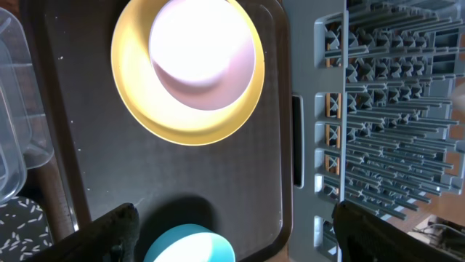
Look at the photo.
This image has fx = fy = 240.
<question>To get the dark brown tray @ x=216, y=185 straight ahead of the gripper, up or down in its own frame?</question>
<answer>You'd move down.</answer>
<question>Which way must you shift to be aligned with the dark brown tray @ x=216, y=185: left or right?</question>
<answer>I'd say left.</answer>
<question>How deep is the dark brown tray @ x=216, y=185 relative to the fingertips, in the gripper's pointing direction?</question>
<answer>19.4 cm from the fingertips.</answer>
